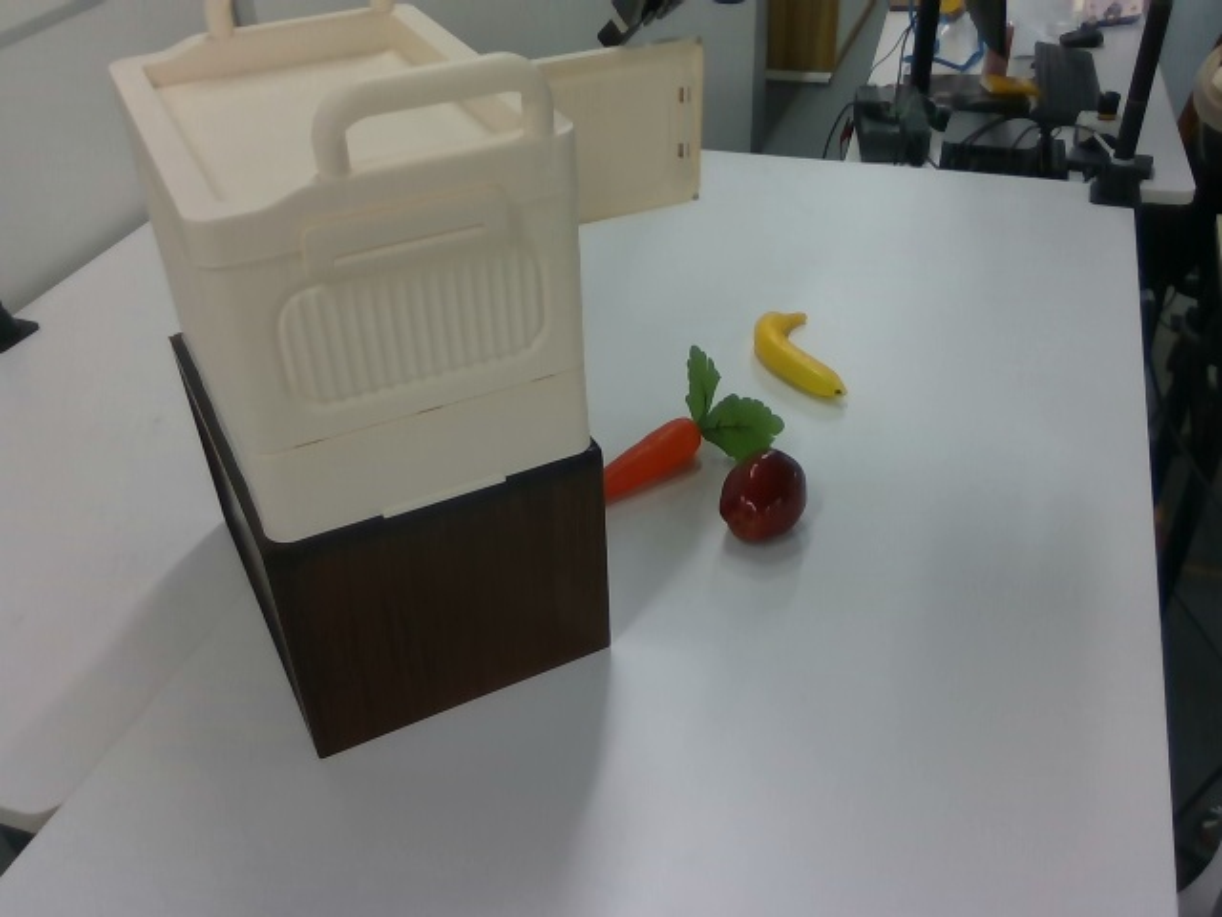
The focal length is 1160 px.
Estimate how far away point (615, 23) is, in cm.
106.2
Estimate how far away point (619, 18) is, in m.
1.06
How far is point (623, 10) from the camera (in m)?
1.03
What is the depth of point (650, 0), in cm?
103.2
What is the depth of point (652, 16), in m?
1.06
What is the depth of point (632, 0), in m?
1.00
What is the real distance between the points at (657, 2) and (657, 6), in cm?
0.3
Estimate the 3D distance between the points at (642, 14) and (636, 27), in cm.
2.4
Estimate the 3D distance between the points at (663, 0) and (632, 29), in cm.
4.8
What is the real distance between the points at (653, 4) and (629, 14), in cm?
2.6
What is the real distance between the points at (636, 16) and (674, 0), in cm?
4.3
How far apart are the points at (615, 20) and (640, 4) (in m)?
0.06
